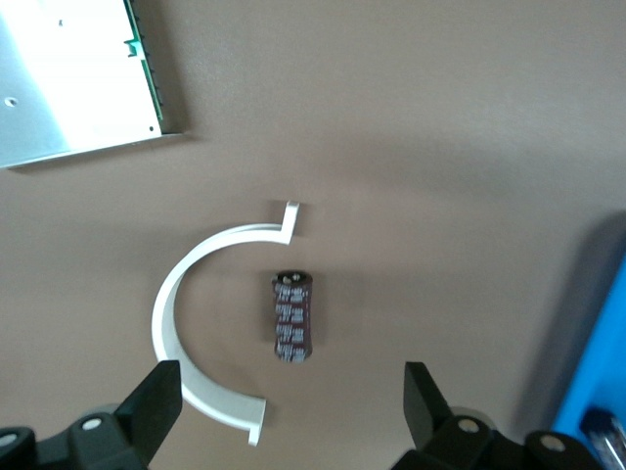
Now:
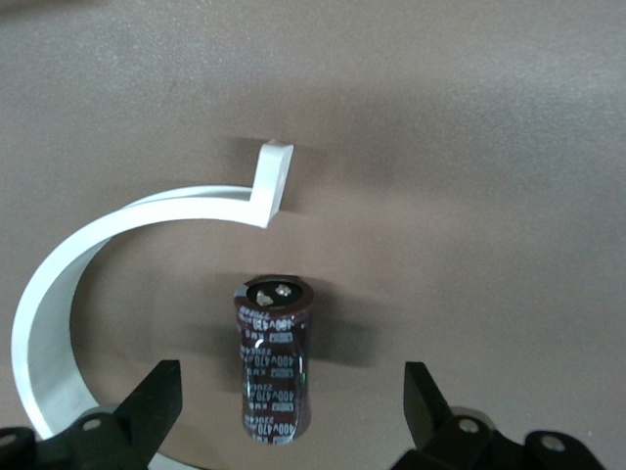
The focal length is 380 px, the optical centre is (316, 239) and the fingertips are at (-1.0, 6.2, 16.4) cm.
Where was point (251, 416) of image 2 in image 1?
[281, 345]
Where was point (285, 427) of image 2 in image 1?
[299, 350]
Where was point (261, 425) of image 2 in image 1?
[286, 350]
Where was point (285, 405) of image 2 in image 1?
[299, 337]
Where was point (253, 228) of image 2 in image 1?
[282, 245]
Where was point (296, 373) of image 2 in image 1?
[305, 318]
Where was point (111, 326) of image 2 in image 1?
[199, 302]
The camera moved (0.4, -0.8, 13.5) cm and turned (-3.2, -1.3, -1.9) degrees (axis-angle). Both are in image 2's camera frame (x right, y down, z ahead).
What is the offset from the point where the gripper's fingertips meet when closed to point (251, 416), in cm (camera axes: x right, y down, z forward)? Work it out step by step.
In image 1: (281, 345)
Lens distortion: small
Corrected for the turn = (281, 345) rotated by (3.2, 1.3, 1.9) degrees = (287, 321)
Shift in y = 321 − 416 = -95 px
Pixels from centre = 321 − 239 = 82 px
Depth = (focal length × move down − pixels from centre × move ahead) ÷ shift = (380 × (-0.8) − 82 × 13.5) ÷ (-95) = (-304 − 1107) ÷ (-95) = -1411 ÷ (-95) = 14.9 cm
Right of the camera = (x − centre x) × depth ÷ focal length = (251 − 316) × 14.9 ÷ 380 = -2.5 cm
Down from the camera = (y − centre y) × depth ÷ focal length = (416 − 239) × 14.9 ÷ 380 = 6.9 cm
Offset = (right, down, depth) − fingertips = (-2.5, 6.9, 14.9) − (-1.0, 6.2, 16.4) = (-1.5, 0.7, -1.5) cm
If I closed now, would that point be between the fingertips? yes
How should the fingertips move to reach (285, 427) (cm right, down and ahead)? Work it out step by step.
In image 1: (299, 350)
Lens distortion: small
Corrected for the turn = (299, 350) rotated by (3.2, 1.3, 1.9) degrees = (305, 327)
Shift in y = 327 − 427 = -100 px
Pixels from centre = 327 − 239 = 88 px
Depth = (focal length × move down − pixels from centre × move ahead) ÷ shift = (380 × (-0.8) − 88 × 13.5) ÷ (-100) = (-304 − 1188) ÷ (-100) = -1492 ÷ (-100) = 14.9 cm
Right of the camera = (x − centre x) × depth ÷ focal length = (285 − 316) × 14.9 ÷ 380 = -1.2 cm
Down from the camera = (y − centre y) × depth ÷ focal length = (427 − 239) × 14.9 ÷ 380 = 7.4 cm
Offset = (right, down, depth) − fingertips = (-1.2, 7.4, 14.9) − (-1.0, 6.2, 16.4) = (-0.2, 1.2, -1.5) cm
If I closed now, would that point be between the fingertips? maybe
